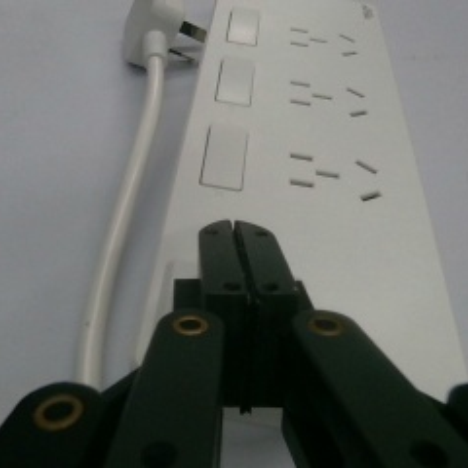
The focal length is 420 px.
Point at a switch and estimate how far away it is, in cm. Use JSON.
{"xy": [221, 172], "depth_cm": 14.0}
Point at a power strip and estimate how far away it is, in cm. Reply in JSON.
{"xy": [297, 164], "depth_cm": 14.6}
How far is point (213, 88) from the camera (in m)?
0.167
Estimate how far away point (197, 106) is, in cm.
16.0
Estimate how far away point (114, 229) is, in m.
0.138
